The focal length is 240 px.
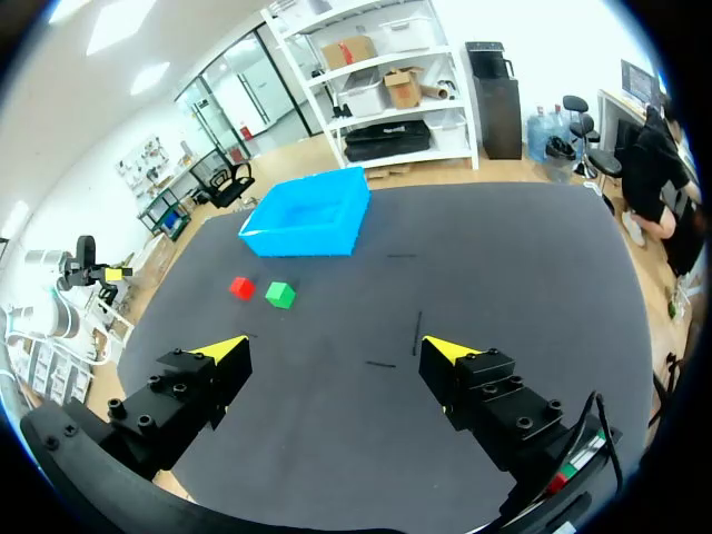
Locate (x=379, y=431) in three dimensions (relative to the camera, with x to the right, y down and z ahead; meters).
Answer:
(0.039, 0.183, 0.199)

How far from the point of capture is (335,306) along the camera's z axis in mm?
332

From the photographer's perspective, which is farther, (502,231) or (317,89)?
(317,89)

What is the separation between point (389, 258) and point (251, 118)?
4.162 metres

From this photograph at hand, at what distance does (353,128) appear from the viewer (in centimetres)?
194.4

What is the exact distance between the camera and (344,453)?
193 mm

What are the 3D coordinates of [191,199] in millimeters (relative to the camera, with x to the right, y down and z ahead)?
(-2582, -1019, 3339)

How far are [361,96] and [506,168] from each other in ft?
3.942

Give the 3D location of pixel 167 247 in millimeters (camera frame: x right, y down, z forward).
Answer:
(-2282, -153, 2443)

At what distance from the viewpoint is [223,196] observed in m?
2.009

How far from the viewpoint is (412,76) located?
1143 mm

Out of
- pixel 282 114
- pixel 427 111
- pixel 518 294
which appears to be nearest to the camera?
pixel 518 294

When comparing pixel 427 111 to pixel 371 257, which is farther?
pixel 427 111

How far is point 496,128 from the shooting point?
1287mm

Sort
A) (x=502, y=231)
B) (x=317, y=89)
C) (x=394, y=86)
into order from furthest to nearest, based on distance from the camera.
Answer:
(x=317, y=89), (x=394, y=86), (x=502, y=231)

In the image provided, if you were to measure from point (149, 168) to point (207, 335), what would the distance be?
4045 mm

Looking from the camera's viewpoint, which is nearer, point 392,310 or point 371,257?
point 392,310

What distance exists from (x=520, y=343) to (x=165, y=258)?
3.313 m

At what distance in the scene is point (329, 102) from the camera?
2.987 meters

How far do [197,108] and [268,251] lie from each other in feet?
14.138

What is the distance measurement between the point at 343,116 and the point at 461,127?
0.904 m

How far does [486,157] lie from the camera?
1.549m

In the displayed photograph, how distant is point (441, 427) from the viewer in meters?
0.178
